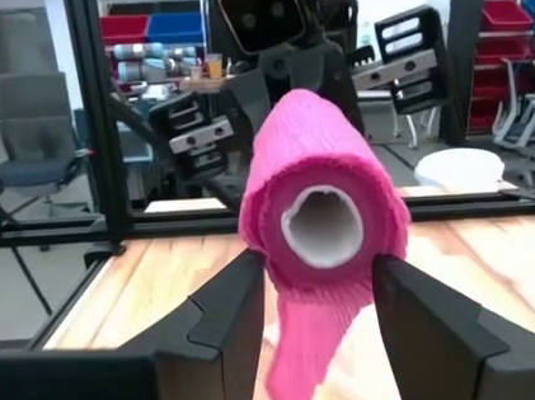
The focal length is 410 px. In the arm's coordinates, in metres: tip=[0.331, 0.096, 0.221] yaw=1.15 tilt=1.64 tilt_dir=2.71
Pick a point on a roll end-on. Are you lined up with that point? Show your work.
Roll end-on: pixel (322, 207)
Where the gripper would land if lowered straight down: (322, 265)
Offset right in the image ≈ 0.002 m
Offset up in the image ≈ 0.006 m
Image right, in the arm's axes = (cos(yaw), sin(yaw)) = (cos(1.15), sin(1.15)) = (0.408, 0.913)
Image up, in the arm's axes = (-sin(yaw), cos(yaw)) = (-0.913, 0.408)
Move = offset right * image right + offset up * image up = 0.002 * (0.408, 0.913) + 0.006 * (-0.913, 0.408) = (-0.005, 0.004) m
Goal = tip + move = (0.331, 0.096) + (-0.005, 0.004) = (0.326, 0.100) m
Length of the move = sqrt((-0.005)^2 + 0.004^2) = 0.006 m
Lined up (within 0.02 m)? 0.006 < 0.02, so yes
